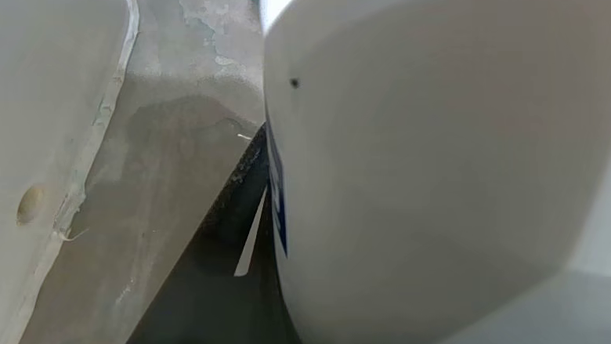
- the point at (104, 168) distance from lens (centimetres): 27.7
- the point at (83, 208) z distance from camera (centimetres): 27.1
- dist the point at (104, 168) to the point at (64, 196) (centimetres): 2.3
